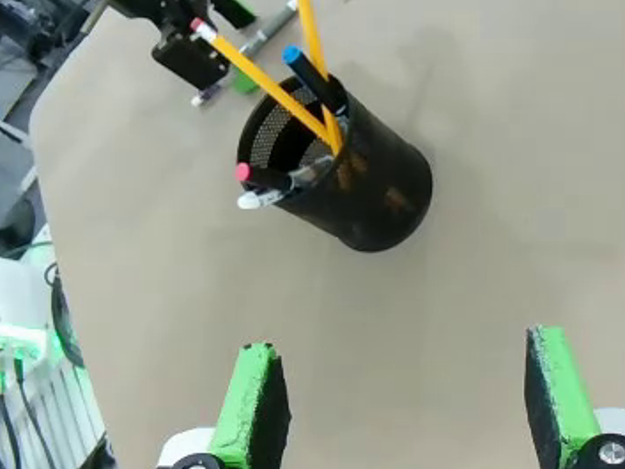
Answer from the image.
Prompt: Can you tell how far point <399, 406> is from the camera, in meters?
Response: Somewhere near 0.374 m.

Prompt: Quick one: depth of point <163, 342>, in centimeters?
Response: Looks like 51.6 cm.

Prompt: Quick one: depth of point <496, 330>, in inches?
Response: Its depth is about 13.8 in.

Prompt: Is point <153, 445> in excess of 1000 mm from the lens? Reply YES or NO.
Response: NO.

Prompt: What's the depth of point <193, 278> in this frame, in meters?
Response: I'd estimate 0.517 m.

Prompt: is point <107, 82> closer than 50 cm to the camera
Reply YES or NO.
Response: NO.

